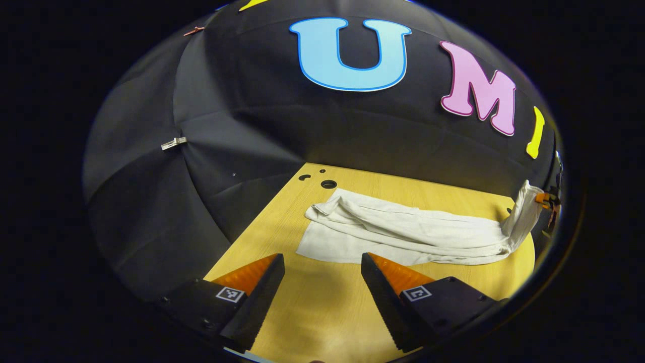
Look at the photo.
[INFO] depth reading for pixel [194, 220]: 46.4 centimetres.
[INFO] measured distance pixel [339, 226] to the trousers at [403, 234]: 15.0 centimetres.
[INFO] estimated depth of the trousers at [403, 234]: 31.1 centimetres.
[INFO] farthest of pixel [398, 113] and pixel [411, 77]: Pixel [398, 113].
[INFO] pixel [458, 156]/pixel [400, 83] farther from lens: Pixel [458, 156].
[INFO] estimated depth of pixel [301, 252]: 30.5 centimetres.
